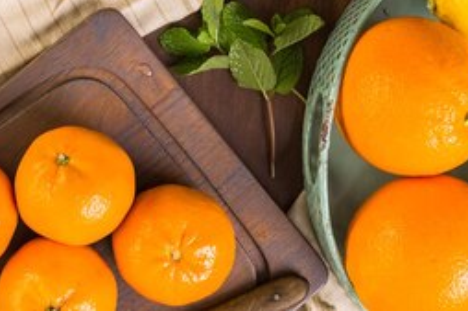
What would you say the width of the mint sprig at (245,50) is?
about 7.1 cm
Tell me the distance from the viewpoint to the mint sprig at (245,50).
about 89.7 cm
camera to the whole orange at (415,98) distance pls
about 82.0 cm
